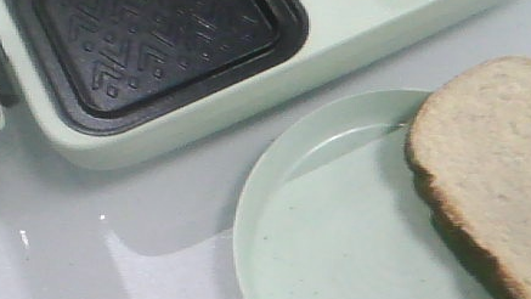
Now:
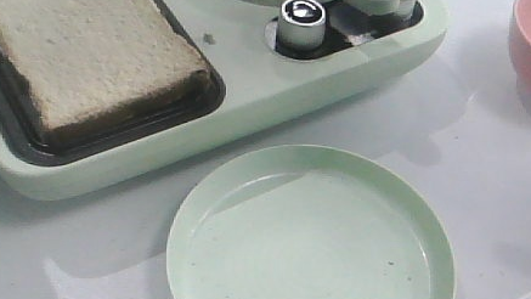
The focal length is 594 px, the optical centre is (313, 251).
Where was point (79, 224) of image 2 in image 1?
[143, 191]
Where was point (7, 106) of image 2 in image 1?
[53, 58]
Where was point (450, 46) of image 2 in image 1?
out of view
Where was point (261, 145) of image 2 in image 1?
[350, 87]
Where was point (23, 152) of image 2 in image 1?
[74, 119]
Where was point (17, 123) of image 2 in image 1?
[64, 80]
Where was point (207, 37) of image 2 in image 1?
out of view
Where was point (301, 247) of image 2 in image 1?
[396, 220]
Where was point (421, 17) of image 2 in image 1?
out of view
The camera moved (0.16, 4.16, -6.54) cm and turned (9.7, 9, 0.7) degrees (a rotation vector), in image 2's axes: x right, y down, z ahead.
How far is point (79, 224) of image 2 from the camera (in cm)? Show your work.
Same point in image 1: (143, 191)
Lens distortion: small
Corrected for the turn = (143, 191) rotated by (-9.7, -9, -0.7) degrees = (37, 294)
Parallax in y = 294 - 224 = 70 px
Pixels from centre = 294 - 251 = 43 px
Depth = (focal length * move down - pixels from centre * move ahead) / parallax = (594 * 4.16 - 43 * (-6.54)) / 70 = (2471.04 - (-281.22)) / 70 = 2752.26 / 70 = 39.3 cm
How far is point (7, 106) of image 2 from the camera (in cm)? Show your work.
Same point in image 1: (53, 58)
Lens distortion: small
Corrected for the turn = (53, 58) rotated by (-9.7, -9, -0.7) degrees = (-56, 157)
Parallax in x = -56 - 7 = -63 px
Pixels from centre = -56 - 313 = -369 px
Depth = (focal length * move right - pixels from centre * move ahead) / parallax = (594 * 0.16 - (-369) * (-6.54)) / (-63) = (95.04 - 2413.26) / (-63) = -2318.22 / (-63) = 36.8 cm
